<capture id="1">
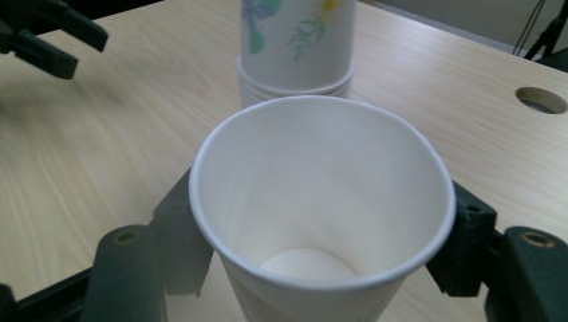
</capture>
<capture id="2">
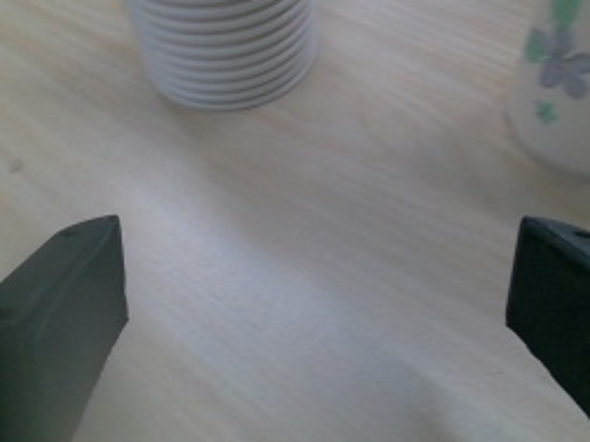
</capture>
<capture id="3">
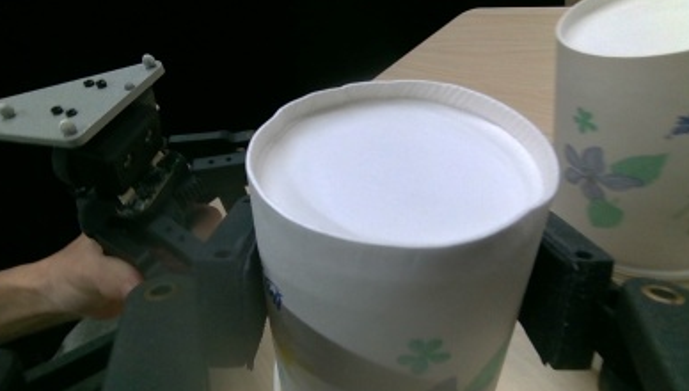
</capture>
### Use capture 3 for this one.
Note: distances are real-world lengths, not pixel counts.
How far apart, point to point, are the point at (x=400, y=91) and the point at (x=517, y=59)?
roughly 0.438 metres

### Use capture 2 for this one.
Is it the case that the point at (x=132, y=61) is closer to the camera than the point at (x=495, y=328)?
nope

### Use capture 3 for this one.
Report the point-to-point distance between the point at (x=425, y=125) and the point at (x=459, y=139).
Just about 0.008 metres.

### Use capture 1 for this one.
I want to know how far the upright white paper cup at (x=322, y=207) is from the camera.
I'd estimate 0.117 metres.

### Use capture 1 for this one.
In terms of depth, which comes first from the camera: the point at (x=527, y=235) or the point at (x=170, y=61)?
Should be the point at (x=527, y=235).

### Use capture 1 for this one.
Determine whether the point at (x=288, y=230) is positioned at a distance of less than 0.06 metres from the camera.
nope

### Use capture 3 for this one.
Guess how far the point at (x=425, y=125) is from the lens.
The camera is 0.080 metres from the point at (x=425, y=125).

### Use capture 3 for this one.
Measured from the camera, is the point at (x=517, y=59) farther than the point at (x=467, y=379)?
yep

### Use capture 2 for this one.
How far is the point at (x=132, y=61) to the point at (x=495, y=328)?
The distance is about 0.175 metres.

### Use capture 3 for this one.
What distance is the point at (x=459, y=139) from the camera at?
Estimated at 0.076 metres.

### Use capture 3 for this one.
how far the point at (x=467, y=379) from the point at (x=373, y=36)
I'd say 0.909 metres.

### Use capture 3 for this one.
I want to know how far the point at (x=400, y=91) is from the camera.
0.088 metres or so.

